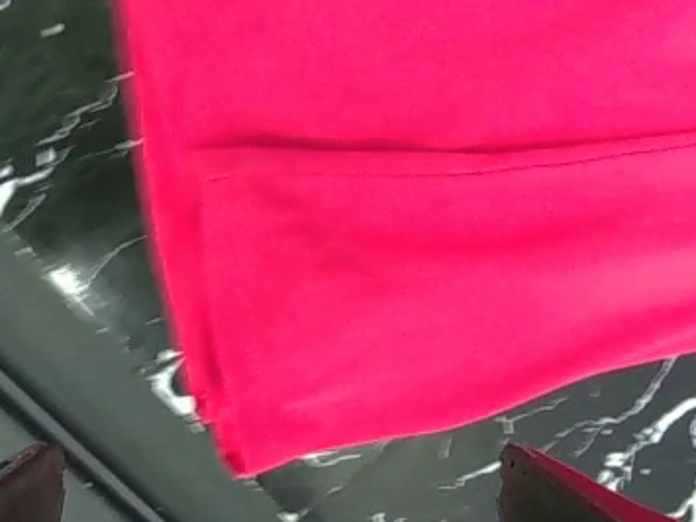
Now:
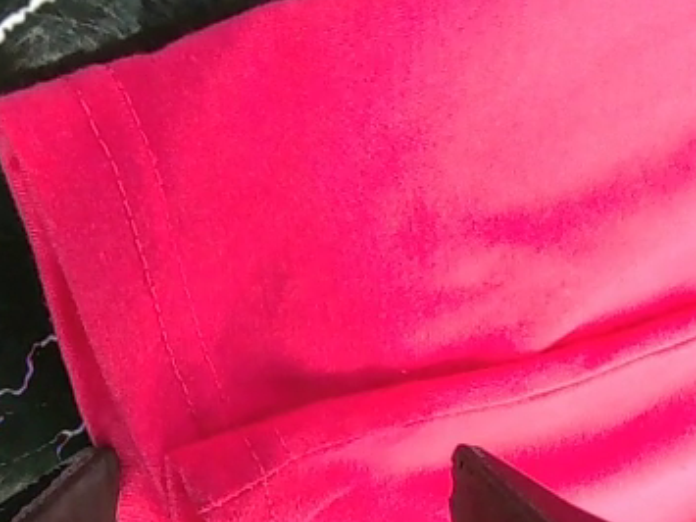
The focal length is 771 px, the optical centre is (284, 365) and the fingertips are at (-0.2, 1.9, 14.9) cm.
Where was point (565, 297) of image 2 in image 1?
[471, 110]
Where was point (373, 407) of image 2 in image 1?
[326, 155]
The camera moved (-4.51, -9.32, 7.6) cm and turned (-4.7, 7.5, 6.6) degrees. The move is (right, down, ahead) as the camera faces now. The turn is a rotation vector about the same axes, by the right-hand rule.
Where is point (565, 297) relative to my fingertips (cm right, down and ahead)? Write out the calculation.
In image 1: (471, 110)
Lens distortion: small
Without the rotation = (471, 110) rotated by (4.7, -7.5, -6.6) degrees = (337, 29)
Parallax in y = 29 - 297 = -268 px
Pixels from centre = 29 - 365 = -336 px
Depth = (focal length * move down - pixels from centre * move ahead) / parallax = (771 * (-9.32) - (-336) * 7.6) / (-268) = (-7185.72 - (-2553.6)) / (-268) = -4632.12 / (-268) = 17.3 cm
Right of the camera = (x - centre x) * depth / focal length = (565 - 284) * 17.3 / 771 = 6.3 cm
Down from the camera = (y - centre y) * depth / focal length = (297 - 365) * 17.3 / 771 = -1.5 cm
Offset = (right, down, depth) - fingertips = (6.3, -1.5, 17.3) - (-0.2, 1.9, 14.9) = (6.5, -3.4, 2.4) cm
Would the fingertips close on that exact spot? no
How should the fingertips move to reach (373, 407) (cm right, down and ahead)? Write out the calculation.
In image 1: (326, 155)
Lens distortion: small
Without the rotation = (326, 155) rotated by (4.7, -7.5, -6.6) degrees = (196, 87)
Parallax in y = 87 - 407 = -320 px
Pixels from centre = 87 - 365 = -278 px
Depth = (focal length * move down - pixels from centre * move ahead) / parallax = (771 * (-9.32) - (-278) * 7.6) / (-320) = (-7185.72 - (-2112.8)) / (-320) = -5072.92 / (-320) = 15.9 cm
Right of the camera = (x - centre x) * depth / focal length = (373 - 284) * 15.9 / 771 = 1.8 cm
Down from the camera = (y - centre y) * depth / focal length = (407 - 365) * 15.9 / 771 = 0.9 cm
Offset = (right, down, depth) - fingertips = (1.8, 0.9, 15.9) - (-0.2, 1.9, 14.9) = (2.0, -1.0, 1.0) cm
Would the fingertips close on that exact spot? maybe
